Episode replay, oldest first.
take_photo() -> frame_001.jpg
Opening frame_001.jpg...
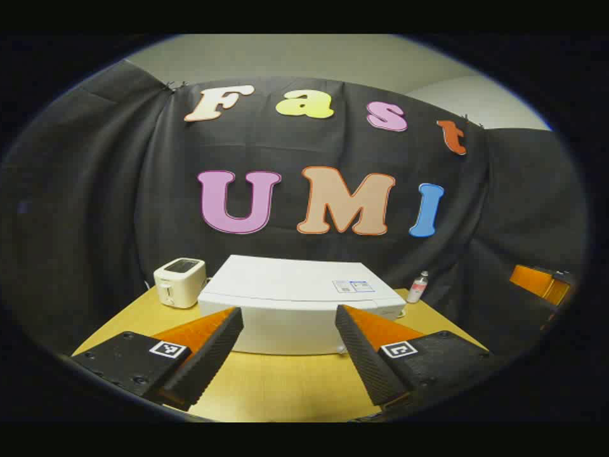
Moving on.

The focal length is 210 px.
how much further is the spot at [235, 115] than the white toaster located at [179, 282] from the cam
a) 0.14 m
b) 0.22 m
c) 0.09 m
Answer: a
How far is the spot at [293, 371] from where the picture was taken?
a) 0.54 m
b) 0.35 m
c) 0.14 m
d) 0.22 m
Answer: b
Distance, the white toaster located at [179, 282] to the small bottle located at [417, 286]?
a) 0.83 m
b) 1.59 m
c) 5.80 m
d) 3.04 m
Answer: a
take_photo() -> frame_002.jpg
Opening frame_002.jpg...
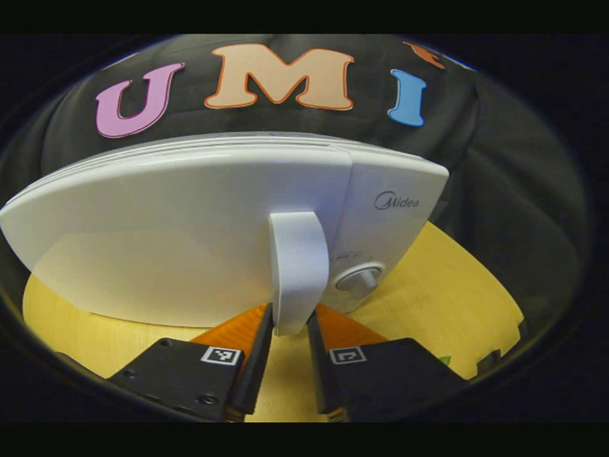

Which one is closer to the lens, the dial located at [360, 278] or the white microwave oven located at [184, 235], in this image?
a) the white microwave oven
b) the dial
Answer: a
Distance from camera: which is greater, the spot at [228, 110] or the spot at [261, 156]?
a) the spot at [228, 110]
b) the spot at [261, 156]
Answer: a
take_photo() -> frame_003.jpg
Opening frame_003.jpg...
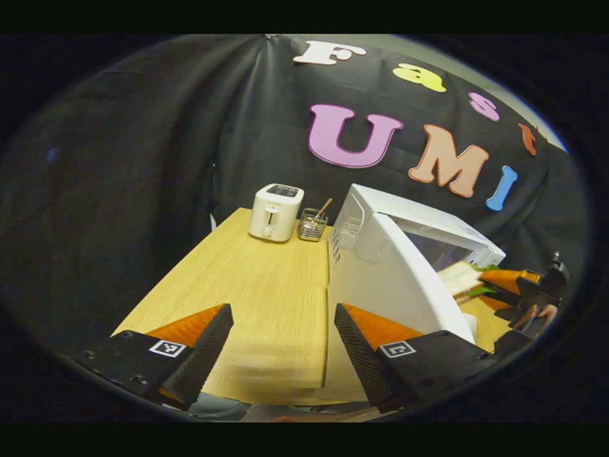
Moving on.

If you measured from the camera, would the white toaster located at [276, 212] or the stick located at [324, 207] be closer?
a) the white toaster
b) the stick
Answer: a
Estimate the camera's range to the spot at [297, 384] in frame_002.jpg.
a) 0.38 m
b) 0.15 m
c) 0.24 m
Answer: b
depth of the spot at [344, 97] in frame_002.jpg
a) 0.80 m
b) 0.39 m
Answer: b
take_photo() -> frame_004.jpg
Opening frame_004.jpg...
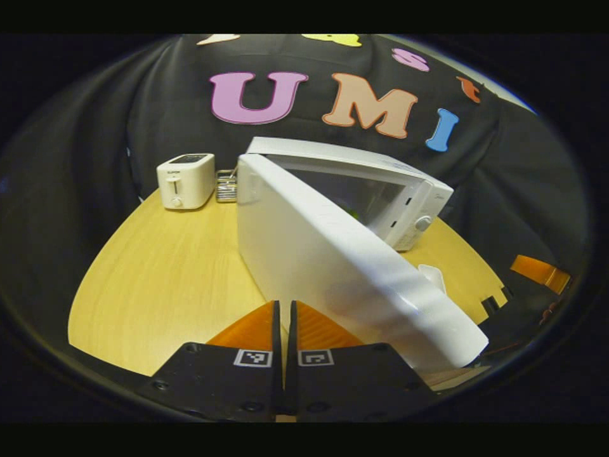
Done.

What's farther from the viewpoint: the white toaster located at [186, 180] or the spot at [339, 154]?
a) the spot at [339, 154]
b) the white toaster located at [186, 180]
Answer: b
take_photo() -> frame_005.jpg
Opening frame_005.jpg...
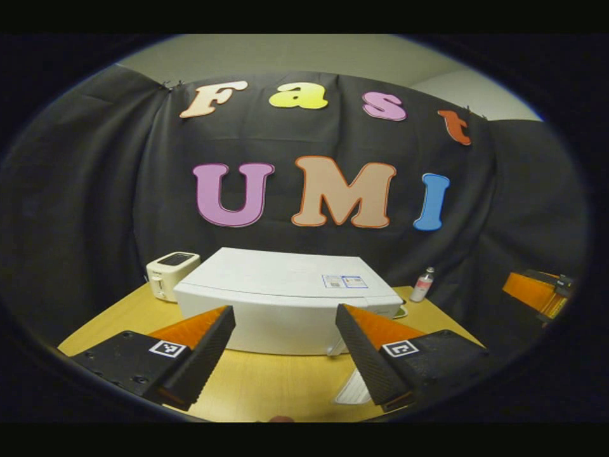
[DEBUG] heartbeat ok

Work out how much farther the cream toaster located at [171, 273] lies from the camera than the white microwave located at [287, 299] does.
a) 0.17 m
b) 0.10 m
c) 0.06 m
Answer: a
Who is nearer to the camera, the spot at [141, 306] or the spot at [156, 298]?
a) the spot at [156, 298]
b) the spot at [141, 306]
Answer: b
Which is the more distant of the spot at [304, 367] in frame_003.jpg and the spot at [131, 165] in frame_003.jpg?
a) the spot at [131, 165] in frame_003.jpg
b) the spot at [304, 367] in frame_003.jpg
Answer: a
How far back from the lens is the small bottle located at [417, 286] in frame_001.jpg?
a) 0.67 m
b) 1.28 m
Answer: a
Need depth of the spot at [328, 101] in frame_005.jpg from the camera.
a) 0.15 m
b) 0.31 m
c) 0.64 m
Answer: c
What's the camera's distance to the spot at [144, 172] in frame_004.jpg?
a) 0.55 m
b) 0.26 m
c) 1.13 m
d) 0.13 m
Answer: a
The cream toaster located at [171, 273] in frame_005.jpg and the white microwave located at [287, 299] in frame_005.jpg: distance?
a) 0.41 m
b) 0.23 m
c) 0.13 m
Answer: a
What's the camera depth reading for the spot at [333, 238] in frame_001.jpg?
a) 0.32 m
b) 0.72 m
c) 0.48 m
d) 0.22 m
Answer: b
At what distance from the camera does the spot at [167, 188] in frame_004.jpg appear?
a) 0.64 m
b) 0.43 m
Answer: b
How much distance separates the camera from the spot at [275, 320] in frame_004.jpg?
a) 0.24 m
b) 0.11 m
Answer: b
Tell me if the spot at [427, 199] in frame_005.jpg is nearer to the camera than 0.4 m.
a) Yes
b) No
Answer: b
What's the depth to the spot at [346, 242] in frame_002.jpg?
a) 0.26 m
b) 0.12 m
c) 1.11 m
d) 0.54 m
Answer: b
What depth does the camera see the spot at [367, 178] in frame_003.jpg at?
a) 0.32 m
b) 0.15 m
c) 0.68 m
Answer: c
